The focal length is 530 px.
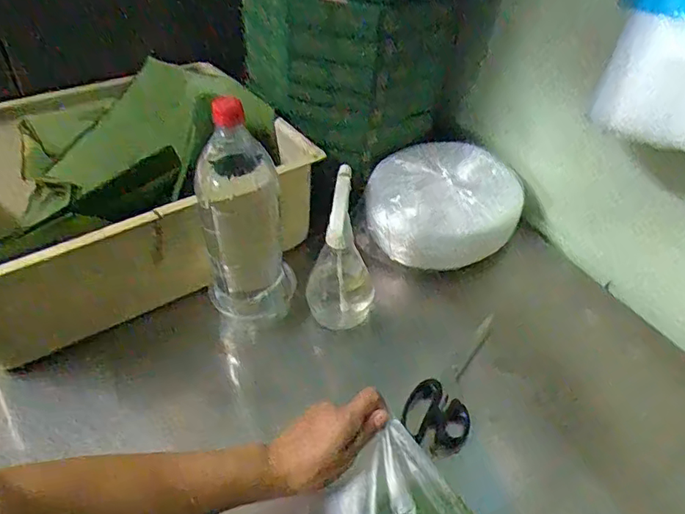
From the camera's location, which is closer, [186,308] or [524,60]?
[186,308]

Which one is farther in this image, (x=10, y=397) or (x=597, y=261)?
(x=597, y=261)

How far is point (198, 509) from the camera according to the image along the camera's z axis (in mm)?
423

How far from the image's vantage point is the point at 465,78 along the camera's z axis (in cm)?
83.6

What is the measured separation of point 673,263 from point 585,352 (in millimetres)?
168

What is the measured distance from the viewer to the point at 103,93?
885 millimetres

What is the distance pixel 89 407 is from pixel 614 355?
0.694 metres

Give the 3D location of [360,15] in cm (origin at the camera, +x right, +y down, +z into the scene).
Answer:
(2.3, -30.2, 66.7)

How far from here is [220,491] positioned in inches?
16.92

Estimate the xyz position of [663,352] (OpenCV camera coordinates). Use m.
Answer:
(0.427, 0.126, 0.711)

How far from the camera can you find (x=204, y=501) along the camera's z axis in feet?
1.389

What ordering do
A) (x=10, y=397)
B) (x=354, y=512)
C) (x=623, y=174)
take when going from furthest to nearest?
(x=623, y=174) → (x=10, y=397) → (x=354, y=512)

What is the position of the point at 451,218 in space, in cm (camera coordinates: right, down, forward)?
(14.9, -5.3, 73.3)

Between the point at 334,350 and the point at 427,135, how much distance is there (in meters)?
0.392

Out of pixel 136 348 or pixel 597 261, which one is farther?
pixel 597 261

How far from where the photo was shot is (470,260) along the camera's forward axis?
2.582 feet

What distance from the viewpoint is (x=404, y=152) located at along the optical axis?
878 mm

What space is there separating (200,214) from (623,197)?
0.577m

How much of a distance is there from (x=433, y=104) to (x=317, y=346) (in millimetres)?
424

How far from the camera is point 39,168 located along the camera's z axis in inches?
30.70

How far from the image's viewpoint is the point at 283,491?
1.507ft

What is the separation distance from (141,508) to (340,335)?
0.381 meters

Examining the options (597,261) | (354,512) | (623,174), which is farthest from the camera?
(597,261)
